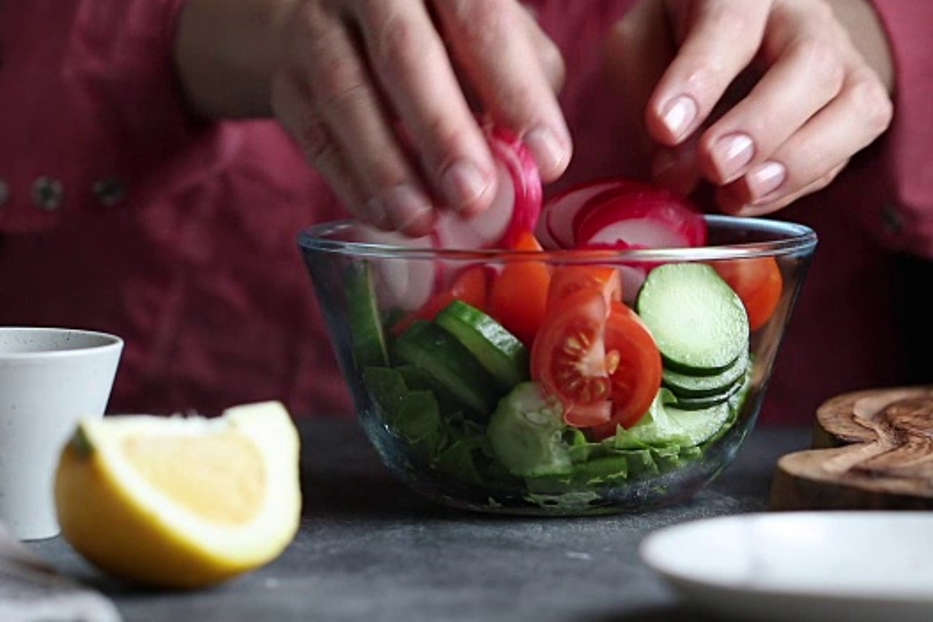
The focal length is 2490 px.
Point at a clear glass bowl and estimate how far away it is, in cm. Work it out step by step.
Pixel: (532, 436)
Edges: (344, 373), (769, 376)
Size in the image = √((769 - 344)² + (376 - 373)²) = 425 px
True size ≈ 12.9 cm
Distance = focal length · true size / size in the image = 2490 · 12.9 / 425 = 75.6 cm
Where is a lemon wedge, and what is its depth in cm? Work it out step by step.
Pixel: (181, 493)
Edges: (55, 505), (298, 482)
Size in the image = √((298 - 55)² + (505 - 482)²) = 244 px
True size ≈ 6.4 cm
Distance = focal length · true size / size in the image = 2490 · 6.4 / 244 = 65.3 cm
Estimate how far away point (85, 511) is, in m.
0.65
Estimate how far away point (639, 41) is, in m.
0.83
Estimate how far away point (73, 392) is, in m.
0.72
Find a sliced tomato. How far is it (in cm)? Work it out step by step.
Pixel: (597, 362)
Edges: (565, 298), (629, 426)
Size in the image = √((629 - 565)² + (426 - 298)²) = 143 px
True size ≈ 4.1 cm
Distance = focal length · true size / size in the image = 2490 · 4.1 / 143 = 71.4 cm
